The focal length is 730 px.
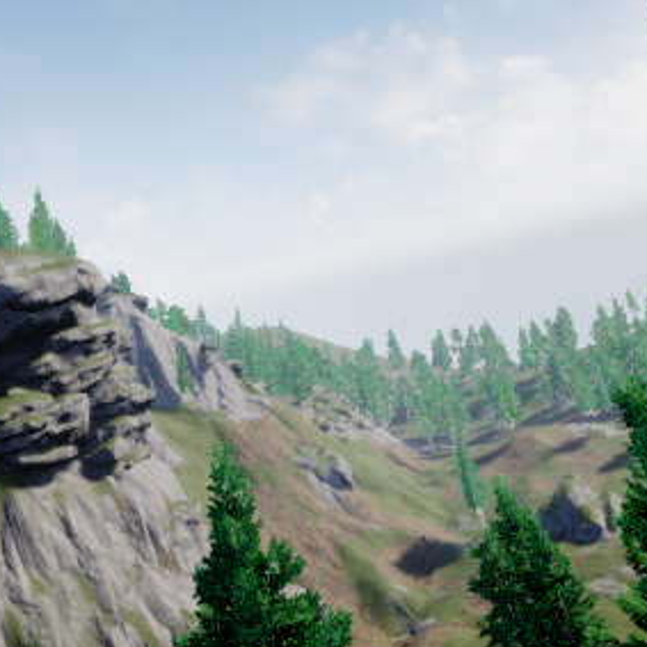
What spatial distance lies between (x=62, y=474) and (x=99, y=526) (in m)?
6.86

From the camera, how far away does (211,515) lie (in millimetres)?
13225

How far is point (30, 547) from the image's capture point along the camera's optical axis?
72.8 metres

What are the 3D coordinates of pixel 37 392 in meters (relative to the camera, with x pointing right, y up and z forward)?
(-29.40, -5.86, 79.14)

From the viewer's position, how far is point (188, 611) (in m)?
78.4

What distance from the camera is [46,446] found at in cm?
7793

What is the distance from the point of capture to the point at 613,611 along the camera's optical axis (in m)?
76.9

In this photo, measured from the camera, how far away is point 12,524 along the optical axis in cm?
7249

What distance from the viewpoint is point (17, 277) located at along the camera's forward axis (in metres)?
77.0

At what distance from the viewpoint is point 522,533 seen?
51.1 m

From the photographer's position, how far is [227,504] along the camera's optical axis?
13.4 metres

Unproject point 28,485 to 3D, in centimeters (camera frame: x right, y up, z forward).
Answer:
(-2842, -1431, 7619)

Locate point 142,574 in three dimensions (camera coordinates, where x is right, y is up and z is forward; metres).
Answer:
(-17.60, -23.01, 79.01)
